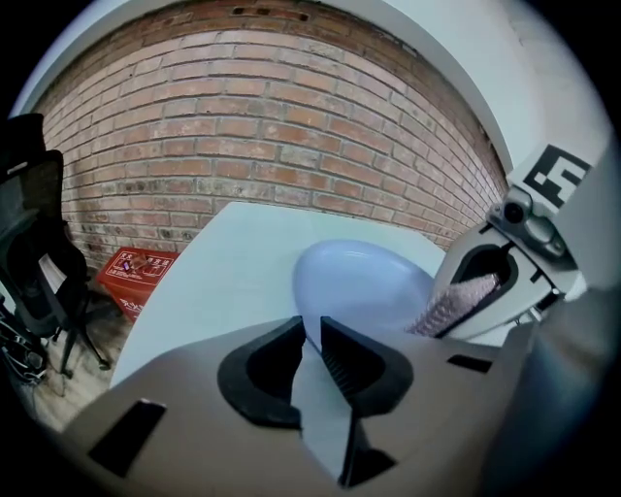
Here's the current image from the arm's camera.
Q1. Is it the case that pixel x=360, y=135 is closer to the camera than pixel x=365, y=245? (Y/N)
A1. N

Q2. Can you tell me which is farther away, pixel x=320, y=279 or pixel x=413, y=236? Answer in a sentence.
A2. Pixel x=413, y=236 sits farther back.

Q3. Report the depth value at pixel x=230, y=236. Answer in a sentence.
A3. Pixel x=230, y=236 sits about 24.7 centimeters away.

Q4. Does pixel x=428, y=157 lie beyond 90 centimeters of the camera? (Y/N)
A4. N

Q5. For this image, determine the depth of pixel x=377, y=187. Tell me briefly.
A5. 47.8 centimeters or so.

